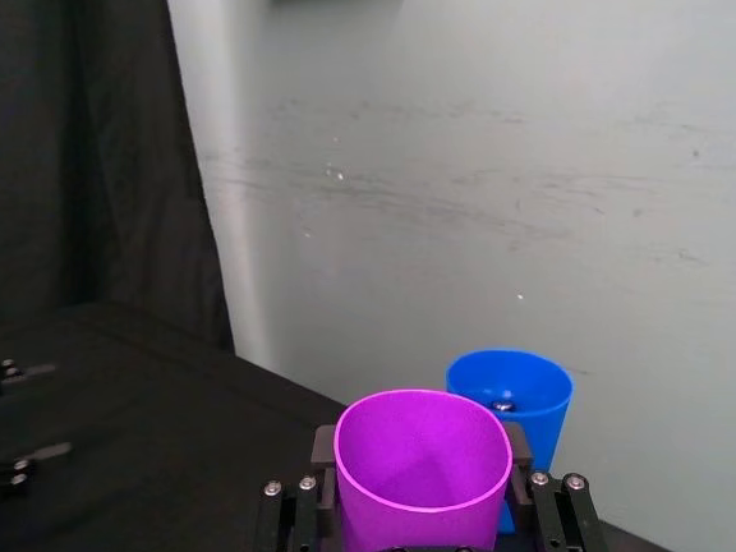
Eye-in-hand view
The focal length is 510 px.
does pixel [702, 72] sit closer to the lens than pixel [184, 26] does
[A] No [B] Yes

B

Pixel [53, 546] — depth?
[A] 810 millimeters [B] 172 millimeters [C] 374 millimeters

C

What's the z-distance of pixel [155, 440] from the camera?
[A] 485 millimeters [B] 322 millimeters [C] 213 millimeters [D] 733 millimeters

A

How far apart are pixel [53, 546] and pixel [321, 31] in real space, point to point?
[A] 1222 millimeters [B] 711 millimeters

B

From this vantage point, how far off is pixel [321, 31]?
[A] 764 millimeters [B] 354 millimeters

A

